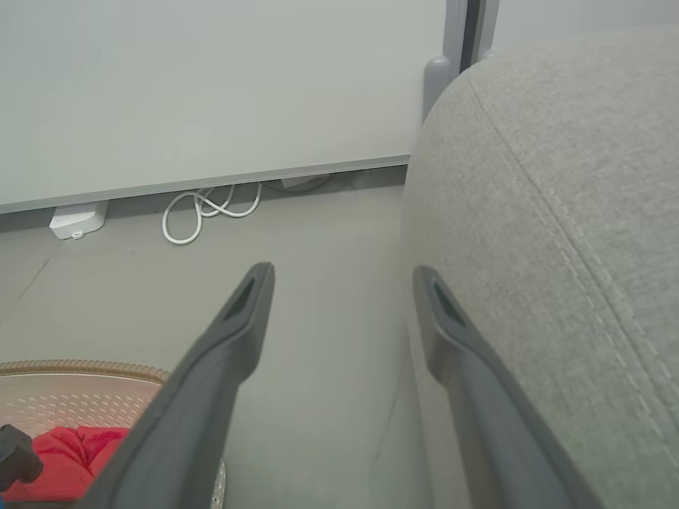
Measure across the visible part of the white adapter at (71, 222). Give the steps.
Physical size: about 10.5 cm
Endpoints: (49, 225), (104, 218)
Size in the image = sqrt((104 - 49)^2 + (225 - 218)^2) = 55 px
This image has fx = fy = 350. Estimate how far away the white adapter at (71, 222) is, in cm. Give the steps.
Depth = focal length * physical size / size in the image = 350 * 10.5 / 55 = 66.8 cm
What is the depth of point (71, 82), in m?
0.522
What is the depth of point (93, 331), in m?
0.546
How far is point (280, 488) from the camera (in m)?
0.380
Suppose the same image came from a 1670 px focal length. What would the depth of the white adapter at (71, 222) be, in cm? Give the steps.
Depth = focal length * physical size / size in the image = 1670 * 10.5 / 55 = 318.8 cm
